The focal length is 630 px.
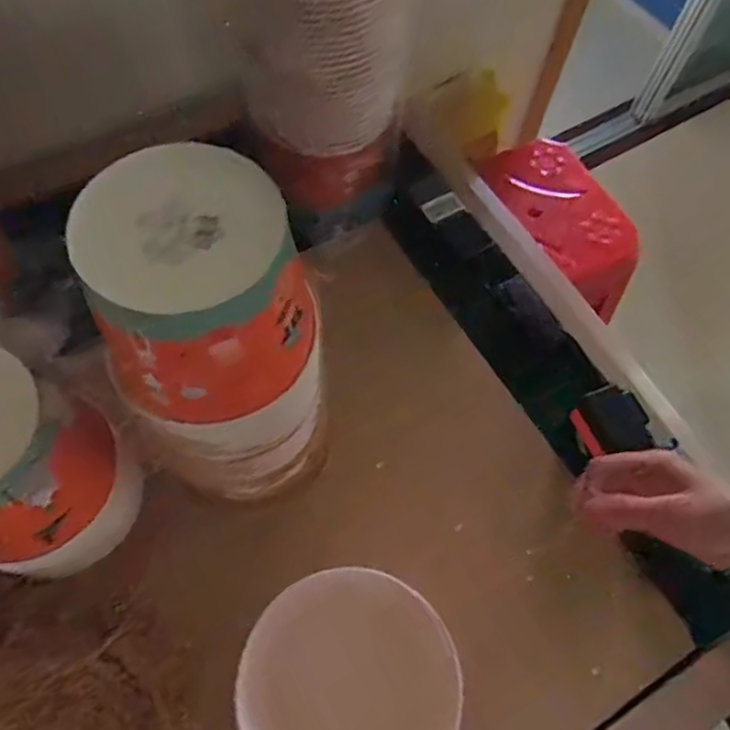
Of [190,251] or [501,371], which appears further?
[501,371]

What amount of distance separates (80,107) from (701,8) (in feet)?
6.212

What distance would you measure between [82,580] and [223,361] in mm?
301

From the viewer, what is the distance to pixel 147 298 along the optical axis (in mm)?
360

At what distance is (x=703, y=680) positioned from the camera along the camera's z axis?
641 mm

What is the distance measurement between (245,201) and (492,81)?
944mm

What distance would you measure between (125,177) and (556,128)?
215.1 cm

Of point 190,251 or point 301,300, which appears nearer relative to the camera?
point 190,251

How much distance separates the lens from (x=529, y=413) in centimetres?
70.4

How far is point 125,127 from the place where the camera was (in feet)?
2.284

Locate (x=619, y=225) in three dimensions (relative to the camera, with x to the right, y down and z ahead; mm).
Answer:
(432, -238, 1062)

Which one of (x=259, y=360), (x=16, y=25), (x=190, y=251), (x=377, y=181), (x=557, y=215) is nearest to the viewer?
(x=190, y=251)

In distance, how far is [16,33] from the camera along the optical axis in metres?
0.623

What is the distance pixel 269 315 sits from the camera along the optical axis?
15.92 inches

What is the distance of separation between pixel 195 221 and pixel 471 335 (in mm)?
440

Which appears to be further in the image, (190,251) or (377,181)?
(377,181)

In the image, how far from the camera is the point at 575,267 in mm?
1065

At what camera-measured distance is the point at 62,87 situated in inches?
25.94

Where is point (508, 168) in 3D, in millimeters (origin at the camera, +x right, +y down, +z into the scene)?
(255, -350, 1111)

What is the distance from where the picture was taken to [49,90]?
65.6cm

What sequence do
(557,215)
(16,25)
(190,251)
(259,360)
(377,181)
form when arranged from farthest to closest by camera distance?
1. (557,215)
2. (377,181)
3. (16,25)
4. (259,360)
5. (190,251)

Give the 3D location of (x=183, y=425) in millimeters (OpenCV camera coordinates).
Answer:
(-133, 44, 459)

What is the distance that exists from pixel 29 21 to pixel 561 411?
674mm
